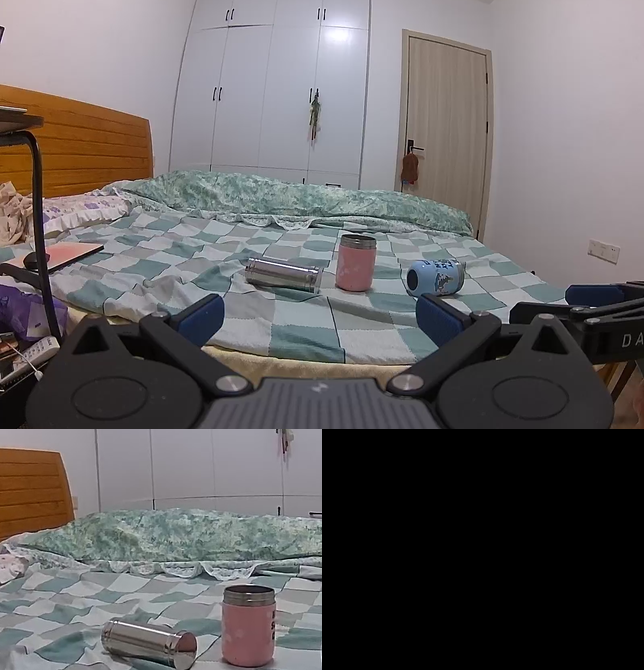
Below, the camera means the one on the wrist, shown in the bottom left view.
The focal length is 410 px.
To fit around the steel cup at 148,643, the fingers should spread 2.1 inches.
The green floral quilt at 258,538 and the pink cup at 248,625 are 30.6 inches apart.
